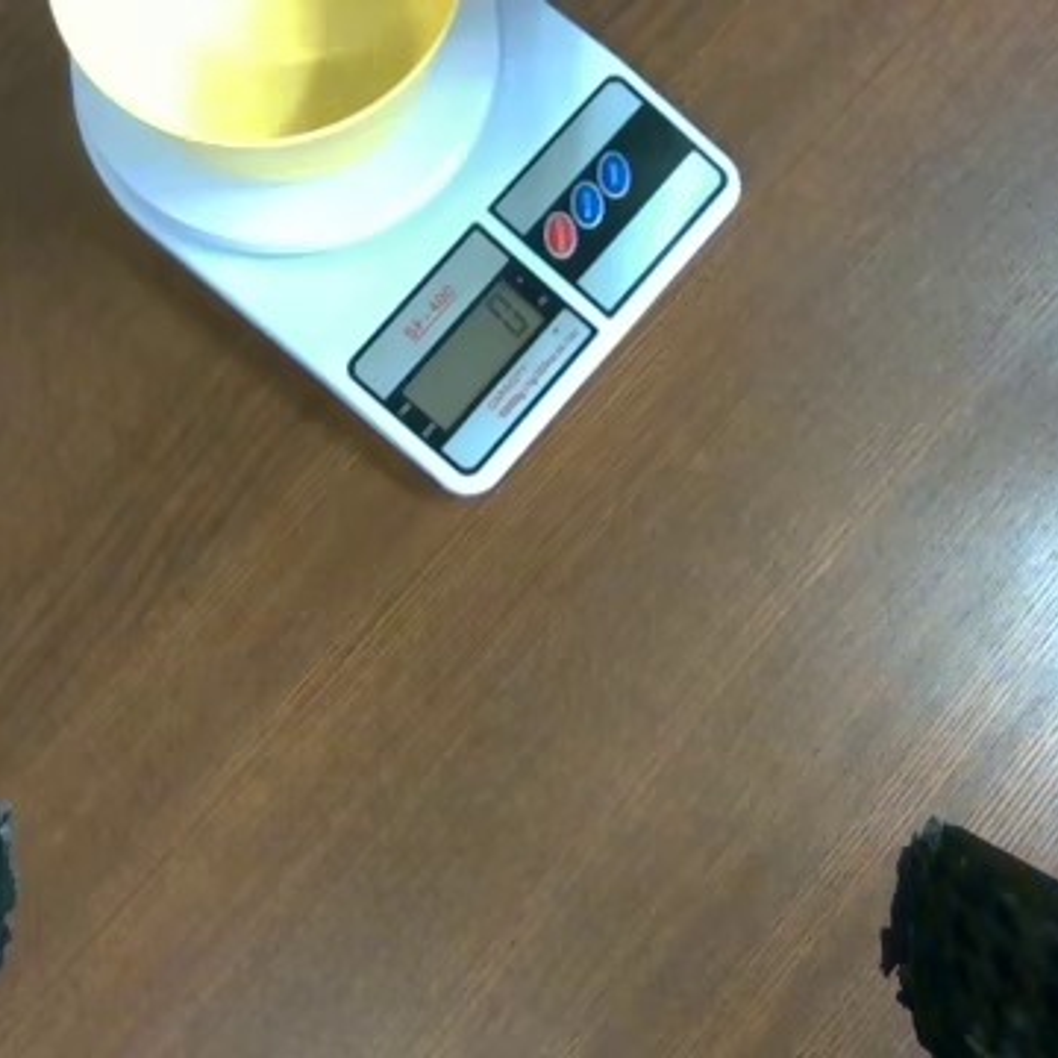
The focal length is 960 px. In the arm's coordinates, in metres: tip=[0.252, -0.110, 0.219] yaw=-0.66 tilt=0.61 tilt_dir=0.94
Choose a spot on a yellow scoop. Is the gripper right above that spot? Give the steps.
Yellow scoop: at (268, 77)
Going straight down, the gripper lands at: (475, 734)
Error right in the picture: about -0.068 m
Error up in the picture: about 0.209 m
Picture right, in the arm's axes = (cos(yaw), sin(yaw)) = (cos(-0.66), sin(-0.66)) = (0.790, -0.613)
Picture up, in the arm's axes = (-sin(yaw), cos(yaw)) = (0.613, 0.790)
Move = error right * picture right + error up * picture up = -0.068 * (0.790, -0.613) + 0.209 * (0.613, 0.790) = (0.074, 0.207) m
Goal = tip + move = (0.252, -0.110) + (0.074, 0.207) = (0.326, 0.097) m
Length of the move = sqrt(0.074^2 + 0.207^2) = 0.220 m
Lined up (within 0.02 m)? 0.220 >= 0.02, so no
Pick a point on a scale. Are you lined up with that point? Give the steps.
Scale: at (451, 268)
Going straight down, the gripper lands at: (475, 734)
Error right in the picture: about -0.010 m
Error up in the picture: about 0.153 m
Picture right, in the arm's axes = (cos(yaw), sin(yaw)) = (cos(-0.66), sin(-0.66)) = (0.790, -0.613)
Picture up, in the arm's axes = (-sin(yaw), cos(yaw)) = (0.613, 0.790)
Move = error right * picture right + error up * picture up = -0.010 * (0.790, -0.613) + 0.153 * (0.613, 0.790) = (0.086, 0.127) m
Goal = tip + move = (0.252, -0.110) + (0.086, 0.127) = (0.338, 0.017) m
Length of the move = sqrt(0.086^2 + 0.127^2) = 0.153 m
Lined up (within 0.02 m)? 0.153 >= 0.02, so no
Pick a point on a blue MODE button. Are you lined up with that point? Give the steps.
Blue MODE button: at (615, 166)
Going straight down, the gripper lands at: (475, 734)
Error right in the picture: about 0.046 m
Error up in the picture: about 0.193 m
Picture right, in the arm's axes = (cos(yaw), sin(yaw)) = (cos(-0.66), sin(-0.66)) = (0.790, -0.613)
Picture up, in the arm's axes = (-sin(yaw), cos(yaw)) = (0.613, 0.790)
Move = error right * picture right + error up * picture up = 0.046 * (0.790, -0.613) + 0.193 * (0.613, 0.790) = (0.155, 0.124) m
Goal = tip + move = (0.252, -0.110) + (0.155, 0.124) = (0.407, 0.014) m
Length of the move = sqrt(0.155^2 + 0.124^2) = 0.198 m
Lined up (within 0.02 m)? 0.198 >= 0.02, so no
